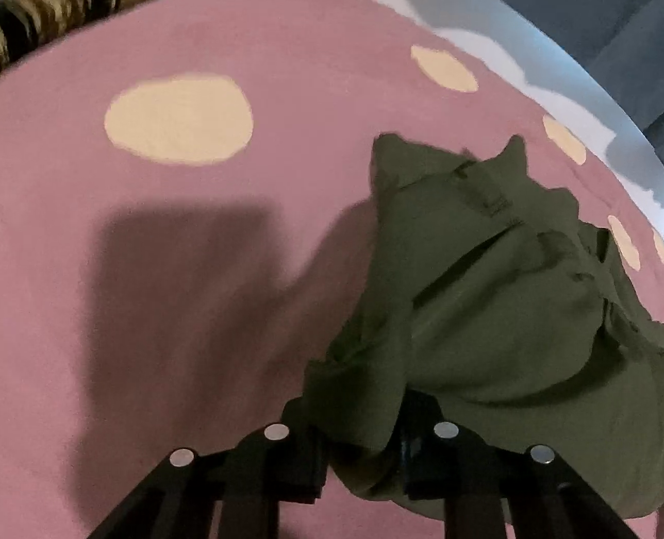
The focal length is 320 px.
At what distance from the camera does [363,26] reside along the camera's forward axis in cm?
31.3

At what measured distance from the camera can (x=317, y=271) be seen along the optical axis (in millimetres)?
146

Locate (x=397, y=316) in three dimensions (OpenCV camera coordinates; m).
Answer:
(0.023, 0.016, 0.109)

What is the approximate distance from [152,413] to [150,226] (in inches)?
3.13

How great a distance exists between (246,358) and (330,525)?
0.076 metres

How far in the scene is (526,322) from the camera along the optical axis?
0.421 feet

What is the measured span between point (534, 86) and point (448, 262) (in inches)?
27.35

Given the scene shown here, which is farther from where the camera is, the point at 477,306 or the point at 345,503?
the point at 477,306

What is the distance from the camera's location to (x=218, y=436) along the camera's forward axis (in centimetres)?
9.9

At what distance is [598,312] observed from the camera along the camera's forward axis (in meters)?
0.143

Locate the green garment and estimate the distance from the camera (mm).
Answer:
(503, 307), 129 mm

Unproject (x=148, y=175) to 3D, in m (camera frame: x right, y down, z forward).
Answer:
(-0.094, -0.049, 0.136)

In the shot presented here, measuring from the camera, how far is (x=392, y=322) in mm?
107

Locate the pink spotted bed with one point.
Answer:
[101, 282]

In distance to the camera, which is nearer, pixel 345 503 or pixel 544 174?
pixel 345 503

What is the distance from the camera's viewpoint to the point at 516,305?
13.1 cm

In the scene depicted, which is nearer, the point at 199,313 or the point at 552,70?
the point at 199,313

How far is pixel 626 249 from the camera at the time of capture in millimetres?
319

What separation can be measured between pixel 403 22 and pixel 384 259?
0.464 m
